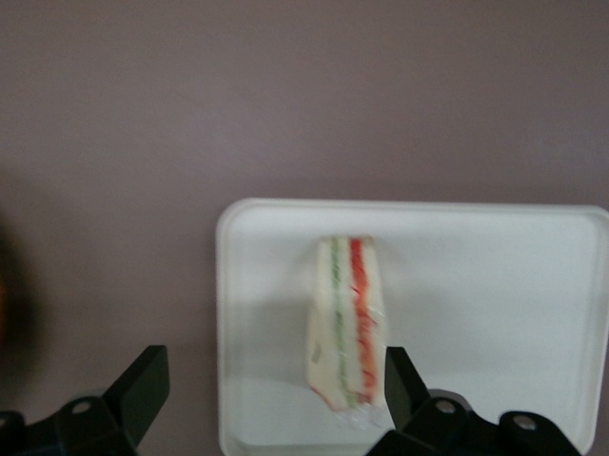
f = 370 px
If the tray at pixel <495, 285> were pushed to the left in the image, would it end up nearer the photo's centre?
yes
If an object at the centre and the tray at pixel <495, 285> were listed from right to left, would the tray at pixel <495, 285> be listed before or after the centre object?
before
